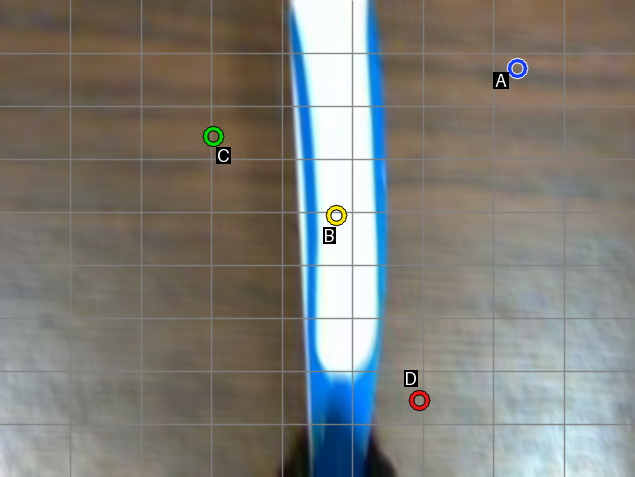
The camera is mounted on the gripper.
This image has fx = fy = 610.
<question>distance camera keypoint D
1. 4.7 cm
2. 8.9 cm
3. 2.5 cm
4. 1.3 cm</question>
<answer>2</answer>
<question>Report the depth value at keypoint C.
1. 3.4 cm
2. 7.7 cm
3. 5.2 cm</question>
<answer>2</answer>
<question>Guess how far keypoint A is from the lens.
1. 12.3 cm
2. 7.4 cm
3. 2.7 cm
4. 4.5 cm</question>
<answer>2</answer>
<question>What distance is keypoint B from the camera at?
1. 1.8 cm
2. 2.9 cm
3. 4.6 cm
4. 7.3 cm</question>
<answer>4</answer>
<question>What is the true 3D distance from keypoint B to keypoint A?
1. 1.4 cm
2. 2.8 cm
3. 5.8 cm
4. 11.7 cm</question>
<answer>2</answer>
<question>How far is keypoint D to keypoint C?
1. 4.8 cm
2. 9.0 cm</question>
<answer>1</answer>
